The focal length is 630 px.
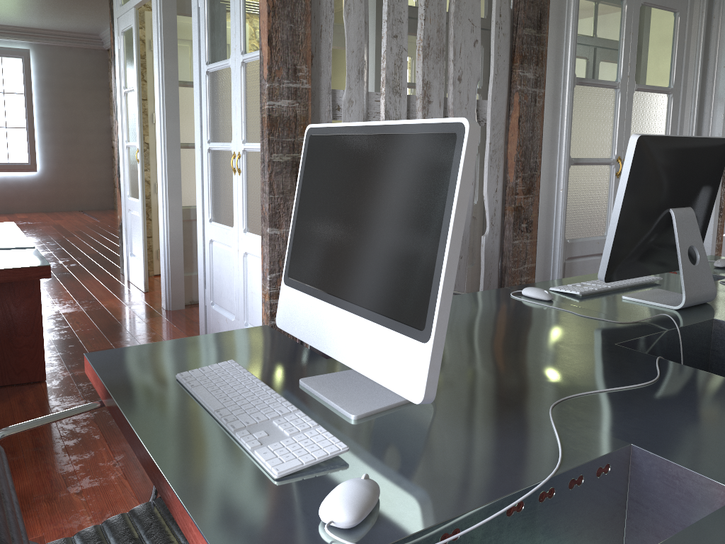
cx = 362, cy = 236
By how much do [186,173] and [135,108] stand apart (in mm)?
833

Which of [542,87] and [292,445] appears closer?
[292,445]

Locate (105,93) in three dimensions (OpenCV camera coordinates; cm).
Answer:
(-452, -251, 1100)

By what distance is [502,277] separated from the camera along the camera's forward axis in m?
3.10

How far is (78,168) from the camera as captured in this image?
35.8 feet

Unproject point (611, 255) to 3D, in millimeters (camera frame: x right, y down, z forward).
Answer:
(689, 51, 1736)

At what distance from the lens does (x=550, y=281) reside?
6.93 ft

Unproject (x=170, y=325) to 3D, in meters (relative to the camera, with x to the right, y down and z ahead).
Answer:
(-1.26, 0.58, 4.10)

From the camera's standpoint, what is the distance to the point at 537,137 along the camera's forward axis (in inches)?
119

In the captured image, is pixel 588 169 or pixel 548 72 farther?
pixel 588 169

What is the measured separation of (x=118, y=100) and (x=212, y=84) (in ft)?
7.01

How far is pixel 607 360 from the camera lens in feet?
4.34

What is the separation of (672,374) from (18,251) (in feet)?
9.39

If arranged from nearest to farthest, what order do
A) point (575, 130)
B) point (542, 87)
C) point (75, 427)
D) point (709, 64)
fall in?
point (75, 427)
point (542, 87)
point (575, 130)
point (709, 64)

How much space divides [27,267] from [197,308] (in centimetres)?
197

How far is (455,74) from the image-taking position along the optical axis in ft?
9.05

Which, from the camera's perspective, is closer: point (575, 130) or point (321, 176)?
point (321, 176)

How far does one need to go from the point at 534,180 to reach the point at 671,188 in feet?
4.31

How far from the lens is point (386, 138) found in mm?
1038

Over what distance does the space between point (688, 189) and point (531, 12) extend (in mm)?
1431

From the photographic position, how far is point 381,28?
13.7ft

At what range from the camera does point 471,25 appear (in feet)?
9.11

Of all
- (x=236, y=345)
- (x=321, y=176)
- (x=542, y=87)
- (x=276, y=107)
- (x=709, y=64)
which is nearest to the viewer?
(x=321, y=176)
